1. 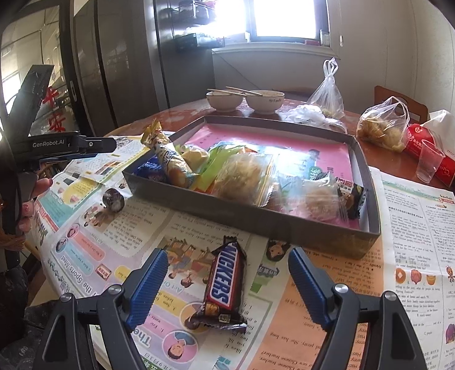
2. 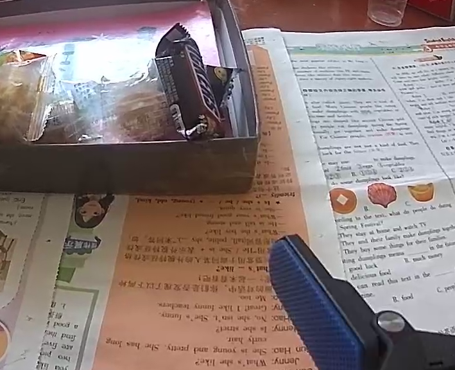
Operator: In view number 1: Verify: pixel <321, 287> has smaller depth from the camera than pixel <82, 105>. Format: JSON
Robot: {"answer": true}
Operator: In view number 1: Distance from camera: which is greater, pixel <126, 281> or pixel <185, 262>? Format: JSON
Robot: {"answer": "pixel <185, 262>"}
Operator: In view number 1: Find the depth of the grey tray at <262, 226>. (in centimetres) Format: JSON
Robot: {"answer_cm": 16.8}
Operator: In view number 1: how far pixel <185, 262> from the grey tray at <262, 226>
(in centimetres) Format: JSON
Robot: {"answer_cm": 8.0}
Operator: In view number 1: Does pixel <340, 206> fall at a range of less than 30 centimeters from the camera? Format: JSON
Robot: {"answer": true}
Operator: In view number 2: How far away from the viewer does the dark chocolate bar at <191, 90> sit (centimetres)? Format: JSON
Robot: {"answer_cm": 19.9}
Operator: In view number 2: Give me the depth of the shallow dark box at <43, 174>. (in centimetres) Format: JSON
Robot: {"answer_cm": 19.8}
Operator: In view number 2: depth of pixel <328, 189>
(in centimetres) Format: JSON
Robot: {"answer_cm": 22.7}
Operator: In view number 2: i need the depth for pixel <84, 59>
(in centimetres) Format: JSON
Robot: {"answer_cm": 29.6}
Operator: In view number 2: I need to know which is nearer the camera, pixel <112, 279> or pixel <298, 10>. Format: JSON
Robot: {"answer": "pixel <112, 279>"}
